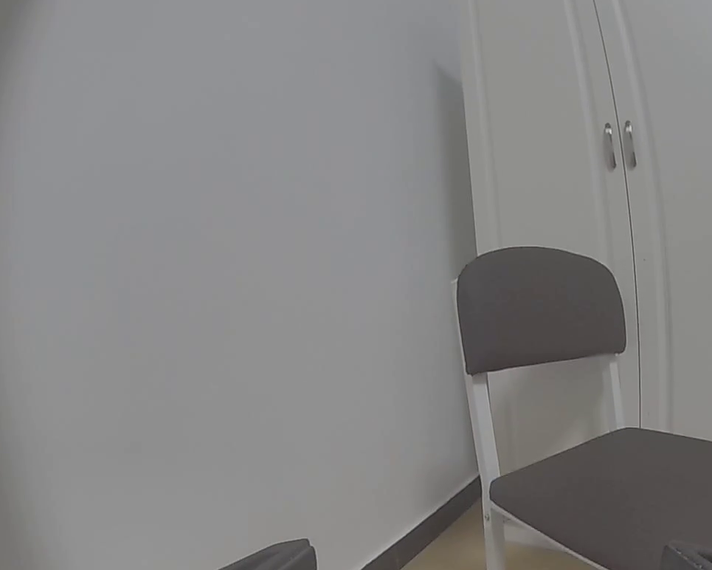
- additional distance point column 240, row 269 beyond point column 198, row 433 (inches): 5
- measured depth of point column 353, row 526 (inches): 33
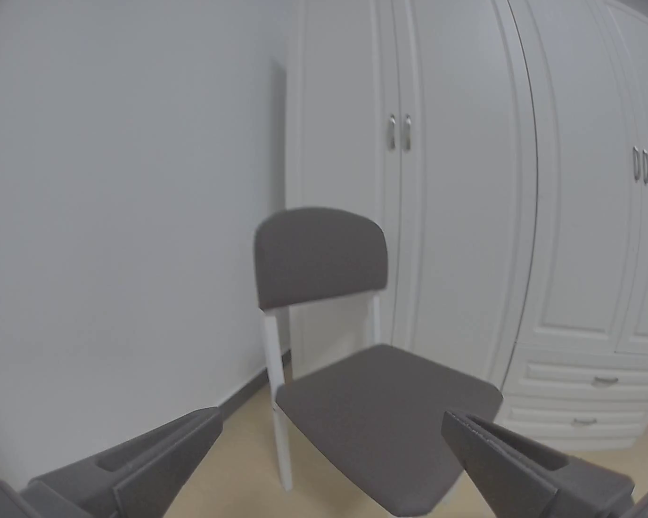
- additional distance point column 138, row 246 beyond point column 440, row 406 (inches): 8
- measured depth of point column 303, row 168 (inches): 33
